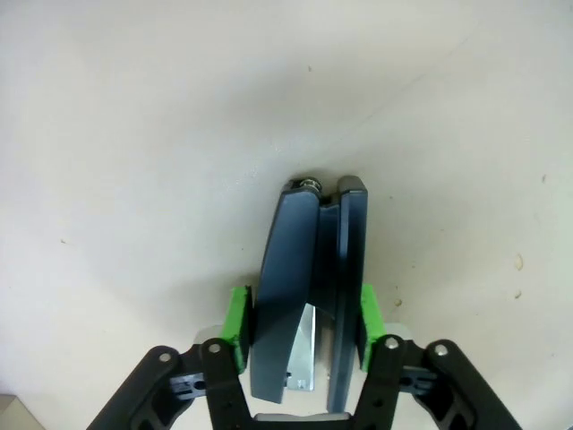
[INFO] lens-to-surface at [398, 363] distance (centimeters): 9
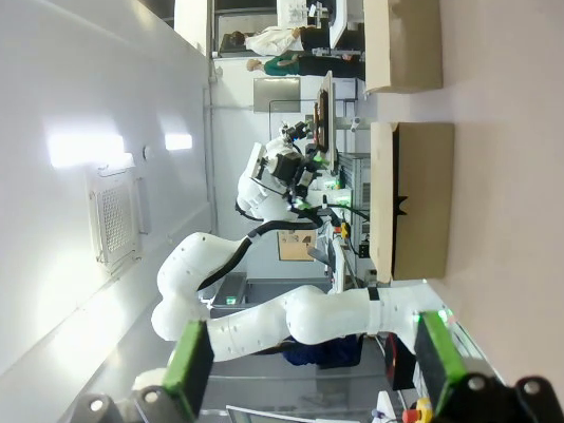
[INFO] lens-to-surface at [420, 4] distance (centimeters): 50
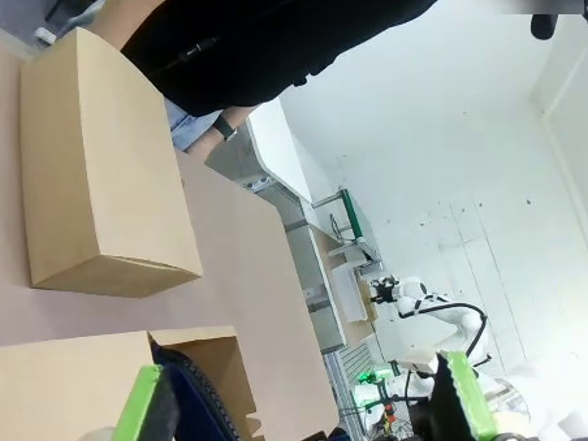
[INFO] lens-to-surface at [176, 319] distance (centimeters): 58
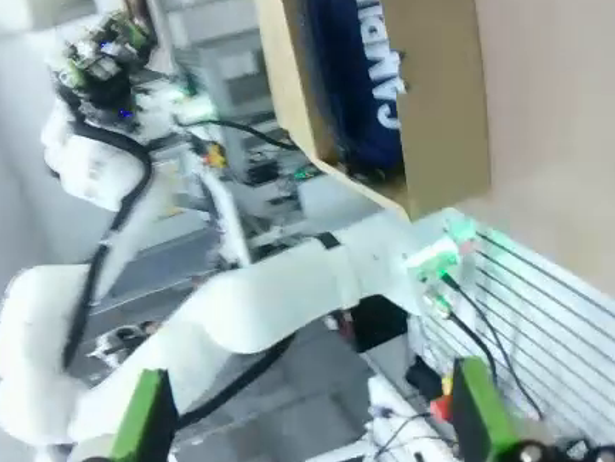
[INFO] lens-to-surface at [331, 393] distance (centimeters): 394
